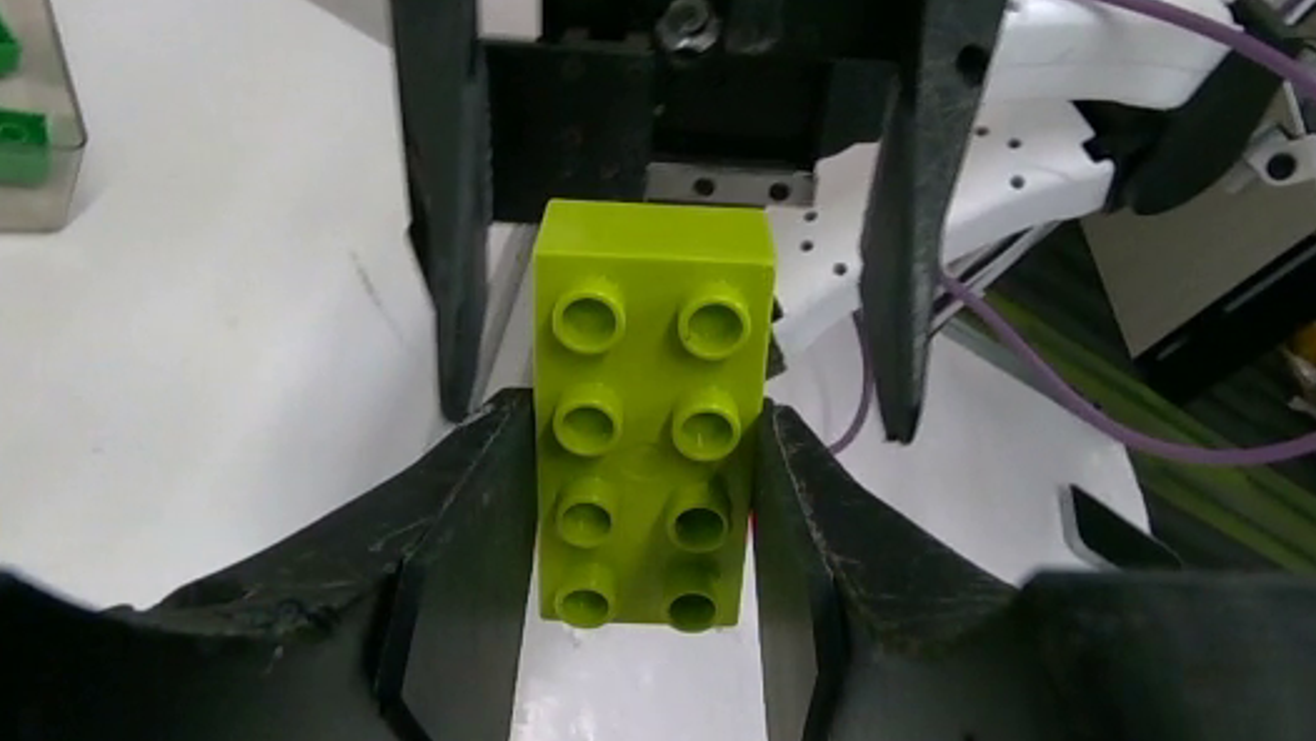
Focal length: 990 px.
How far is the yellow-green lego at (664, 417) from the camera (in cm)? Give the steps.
Real span ≈ 3.0 cm
Endpoints: (537, 412), (754, 422)
Span in pixels = √((754 − 537)² + (422 − 412)²) = 217 px
Depth = focal length × real span / span in pixels = 990 × 3.0 / 217 = 13.7 cm
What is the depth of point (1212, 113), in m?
0.456
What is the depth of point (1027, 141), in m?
0.496
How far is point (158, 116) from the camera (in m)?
0.573
